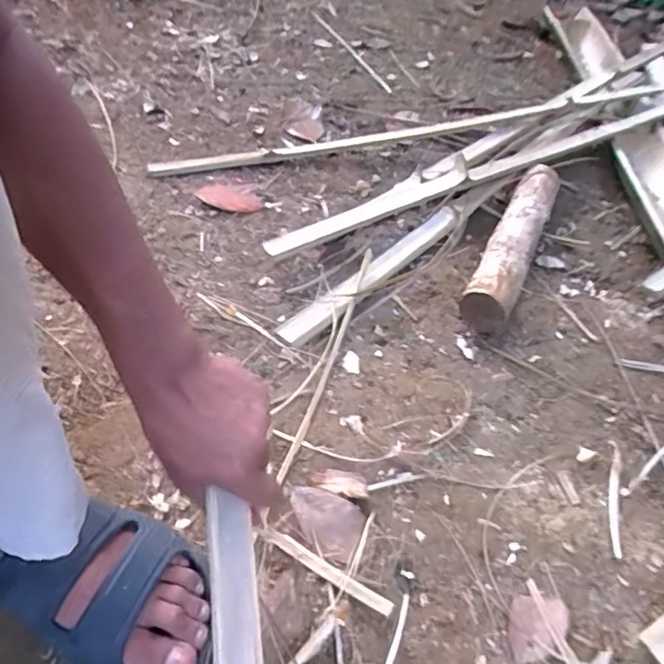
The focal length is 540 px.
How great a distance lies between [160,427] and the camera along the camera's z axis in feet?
1.151

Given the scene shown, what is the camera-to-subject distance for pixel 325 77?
1.079 metres

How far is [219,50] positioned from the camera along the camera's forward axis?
110.3cm

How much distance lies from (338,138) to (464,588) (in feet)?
2.310

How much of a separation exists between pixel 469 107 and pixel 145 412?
36.69 inches

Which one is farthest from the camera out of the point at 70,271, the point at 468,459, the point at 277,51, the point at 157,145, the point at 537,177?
the point at 277,51

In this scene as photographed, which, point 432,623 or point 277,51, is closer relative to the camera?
point 432,623

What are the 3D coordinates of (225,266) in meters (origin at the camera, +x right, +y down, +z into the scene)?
(-0.138, -0.085, 0.696)

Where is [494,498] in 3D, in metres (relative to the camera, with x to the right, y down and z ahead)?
(0.160, 0.164, 0.528)

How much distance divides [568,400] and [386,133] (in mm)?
533

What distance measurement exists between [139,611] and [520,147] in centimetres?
82.8

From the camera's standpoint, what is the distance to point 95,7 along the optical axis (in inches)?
47.29

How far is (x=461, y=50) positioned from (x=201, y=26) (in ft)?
1.895

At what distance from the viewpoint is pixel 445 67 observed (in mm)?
1180

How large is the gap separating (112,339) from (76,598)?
20.2 centimetres

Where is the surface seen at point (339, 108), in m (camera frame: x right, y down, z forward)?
(0.013, -0.412, 0.991)

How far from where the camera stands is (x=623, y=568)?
0.492 metres

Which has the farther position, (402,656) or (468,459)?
(468,459)

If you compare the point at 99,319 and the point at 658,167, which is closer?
the point at 99,319

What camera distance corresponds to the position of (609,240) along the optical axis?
779 millimetres

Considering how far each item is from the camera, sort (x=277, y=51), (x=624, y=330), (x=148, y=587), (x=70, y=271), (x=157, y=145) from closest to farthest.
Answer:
(x=70, y=271) → (x=148, y=587) → (x=624, y=330) → (x=157, y=145) → (x=277, y=51)

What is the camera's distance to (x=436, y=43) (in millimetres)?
1253

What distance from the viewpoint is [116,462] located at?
0.526m
